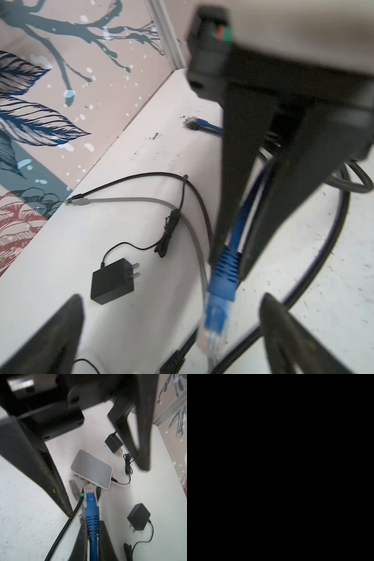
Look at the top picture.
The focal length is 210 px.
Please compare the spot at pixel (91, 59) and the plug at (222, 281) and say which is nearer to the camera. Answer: the plug at (222, 281)
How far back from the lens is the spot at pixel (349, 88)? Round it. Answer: Around 0.07 m.
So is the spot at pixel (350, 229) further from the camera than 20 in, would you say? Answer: no
